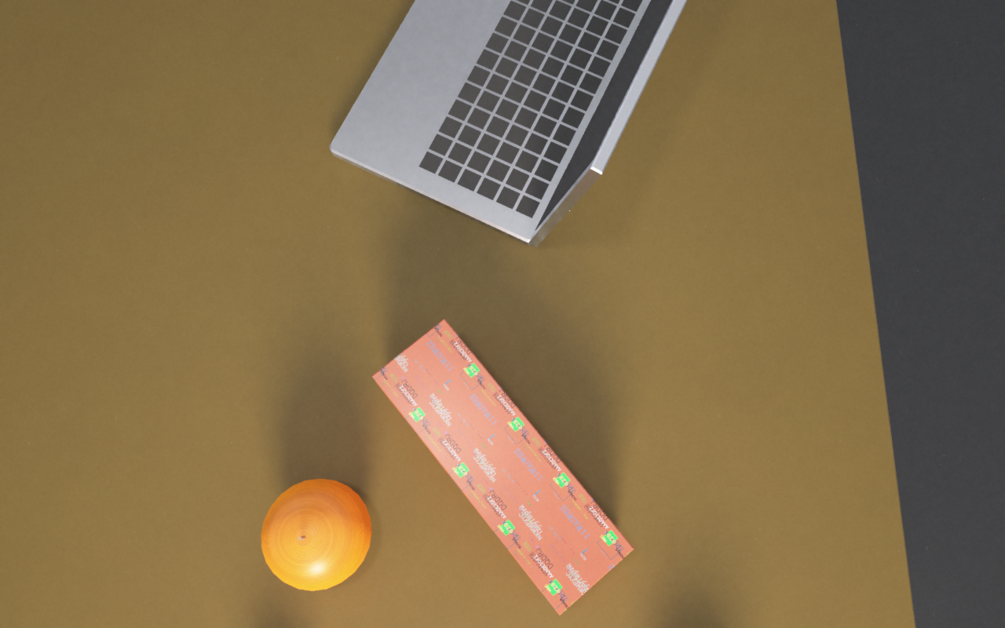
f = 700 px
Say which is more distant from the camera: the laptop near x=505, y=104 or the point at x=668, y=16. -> The laptop near x=505, y=104
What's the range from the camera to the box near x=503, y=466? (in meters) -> 0.505 m
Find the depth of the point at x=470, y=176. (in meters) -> 0.621 m
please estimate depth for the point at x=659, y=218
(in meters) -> 0.626 m
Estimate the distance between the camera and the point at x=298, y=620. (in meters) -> 0.550 m
